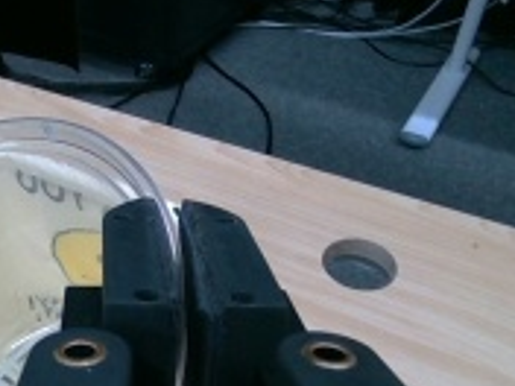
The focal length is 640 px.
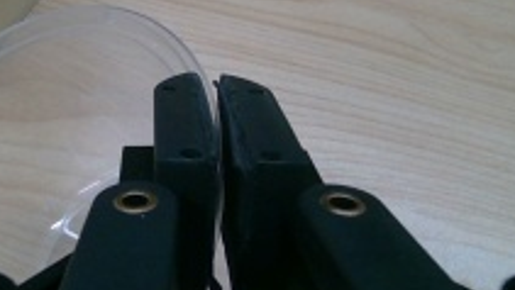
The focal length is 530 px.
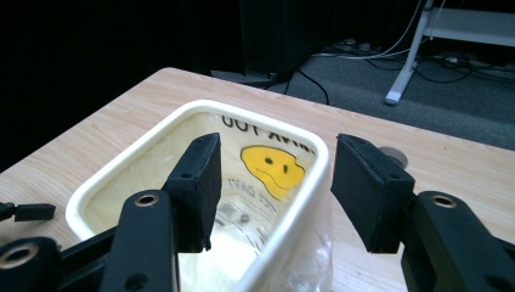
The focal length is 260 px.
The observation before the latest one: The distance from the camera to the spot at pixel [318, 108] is 0.24 m.
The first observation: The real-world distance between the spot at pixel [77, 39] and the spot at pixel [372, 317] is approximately 1.50 m.
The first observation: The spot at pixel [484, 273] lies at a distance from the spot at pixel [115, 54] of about 1.49 m.
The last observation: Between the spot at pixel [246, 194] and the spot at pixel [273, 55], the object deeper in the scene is the spot at pixel [273, 55].
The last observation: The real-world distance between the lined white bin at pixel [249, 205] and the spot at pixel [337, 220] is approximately 0.11 m.
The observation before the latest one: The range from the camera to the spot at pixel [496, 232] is 0.22 m.
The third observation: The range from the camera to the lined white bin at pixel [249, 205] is 0.33 m.
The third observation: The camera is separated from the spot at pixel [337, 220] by 0.32 m.
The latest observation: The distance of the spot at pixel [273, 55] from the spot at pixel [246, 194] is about 1.42 m.
